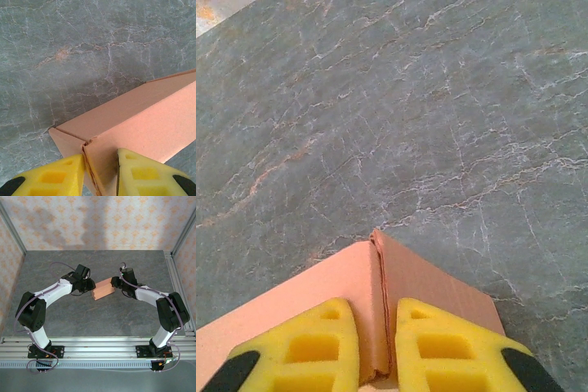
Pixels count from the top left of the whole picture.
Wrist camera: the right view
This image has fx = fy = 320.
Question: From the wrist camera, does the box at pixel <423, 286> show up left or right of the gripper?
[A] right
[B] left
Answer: A

